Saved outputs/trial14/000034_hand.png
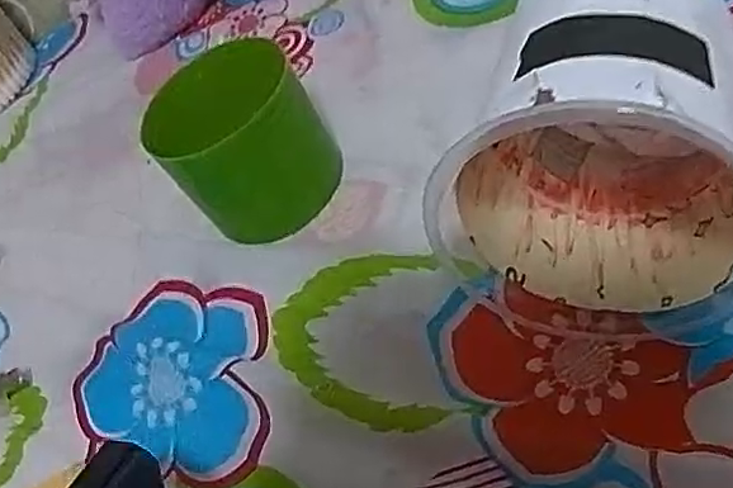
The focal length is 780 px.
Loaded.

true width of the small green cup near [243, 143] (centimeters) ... 5
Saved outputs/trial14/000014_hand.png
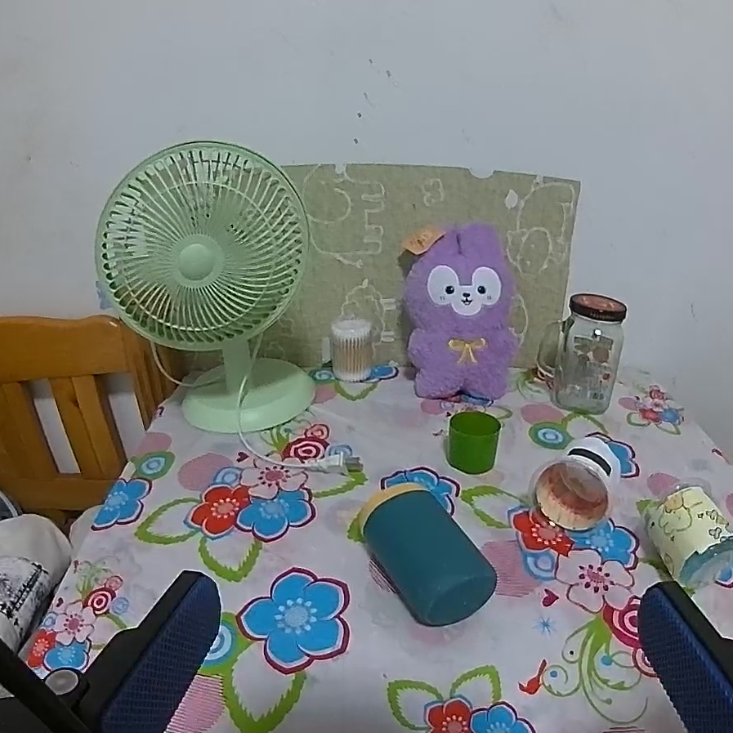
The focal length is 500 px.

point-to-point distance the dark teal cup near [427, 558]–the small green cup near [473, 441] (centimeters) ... 17
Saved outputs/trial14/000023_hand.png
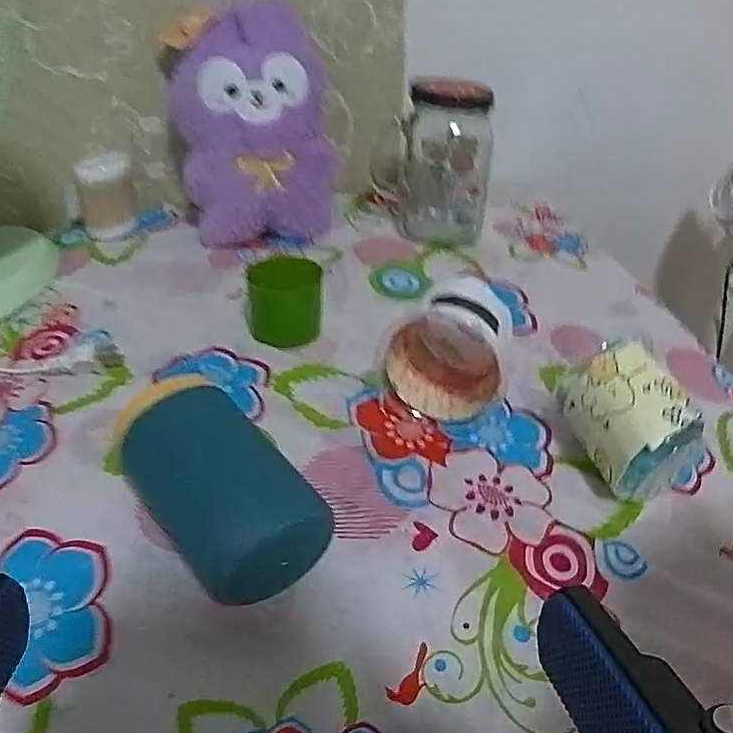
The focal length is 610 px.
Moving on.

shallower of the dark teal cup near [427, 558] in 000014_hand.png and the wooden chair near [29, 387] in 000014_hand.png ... dark teal cup
